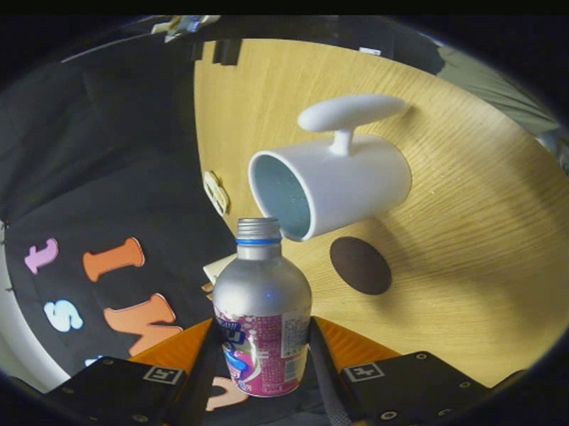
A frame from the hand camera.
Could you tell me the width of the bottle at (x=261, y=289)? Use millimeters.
54

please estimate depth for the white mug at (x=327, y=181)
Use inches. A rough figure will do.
4

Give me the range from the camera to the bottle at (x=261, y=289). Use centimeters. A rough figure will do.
12

